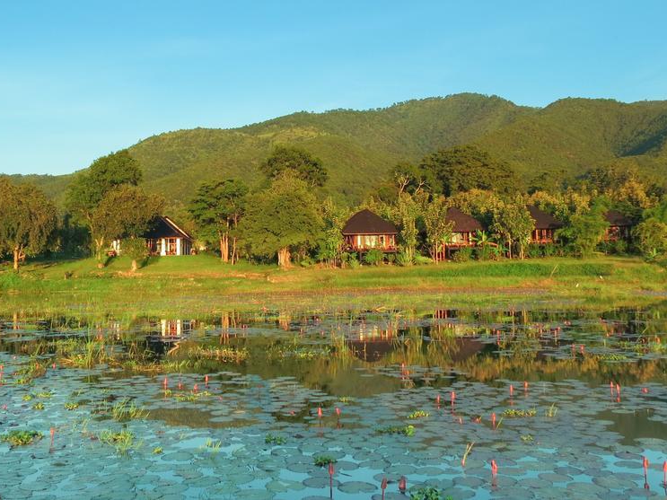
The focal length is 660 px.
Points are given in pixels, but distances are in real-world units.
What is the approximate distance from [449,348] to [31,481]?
1660cm

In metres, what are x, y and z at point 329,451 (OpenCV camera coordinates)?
(-0.07, 3.64, 11.89)

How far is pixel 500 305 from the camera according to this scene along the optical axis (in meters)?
41.8

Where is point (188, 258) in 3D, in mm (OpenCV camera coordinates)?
(-17161, 954, 76421)

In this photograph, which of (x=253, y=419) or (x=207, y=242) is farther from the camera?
(x=207, y=242)

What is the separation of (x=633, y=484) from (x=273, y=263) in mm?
62883

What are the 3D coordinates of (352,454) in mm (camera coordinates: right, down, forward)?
(328, 3635, 11681)

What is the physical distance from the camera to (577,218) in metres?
71.0

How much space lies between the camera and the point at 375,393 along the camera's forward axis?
1680 centimetres

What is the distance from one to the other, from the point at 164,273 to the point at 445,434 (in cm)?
5445

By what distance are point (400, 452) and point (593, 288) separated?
4338 cm

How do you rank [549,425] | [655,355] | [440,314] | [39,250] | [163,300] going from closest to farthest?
[549,425] → [655,355] → [440,314] → [163,300] → [39,250]

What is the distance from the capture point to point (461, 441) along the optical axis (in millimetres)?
12455

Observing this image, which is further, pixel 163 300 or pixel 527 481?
pixel 163 300

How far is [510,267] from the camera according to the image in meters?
58.6

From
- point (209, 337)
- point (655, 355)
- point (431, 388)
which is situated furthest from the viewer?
point (209, 337)

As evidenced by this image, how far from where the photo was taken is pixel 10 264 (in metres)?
71.5

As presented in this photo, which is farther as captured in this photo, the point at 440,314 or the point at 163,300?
the point at 163,300

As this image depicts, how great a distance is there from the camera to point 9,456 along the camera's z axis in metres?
11.5

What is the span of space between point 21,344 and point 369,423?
60.0 feet

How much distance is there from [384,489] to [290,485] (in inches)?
58.6

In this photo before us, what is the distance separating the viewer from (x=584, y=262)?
60.6 metres

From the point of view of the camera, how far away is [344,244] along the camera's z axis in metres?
71.3
